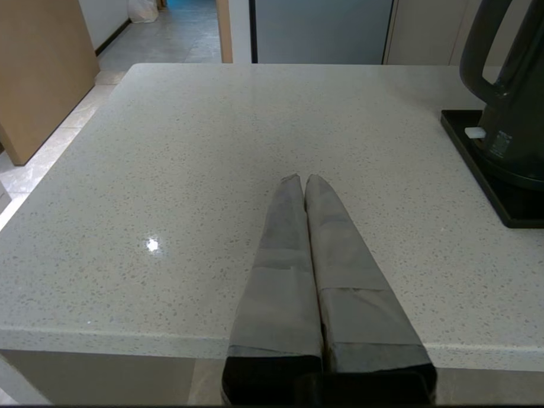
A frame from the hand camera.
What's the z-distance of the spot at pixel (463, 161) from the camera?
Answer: It's about 52.6 cm away.
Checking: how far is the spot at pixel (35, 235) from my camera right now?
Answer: It's 42.2 cm away.
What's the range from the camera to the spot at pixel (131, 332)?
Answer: That's 33.3 cm.
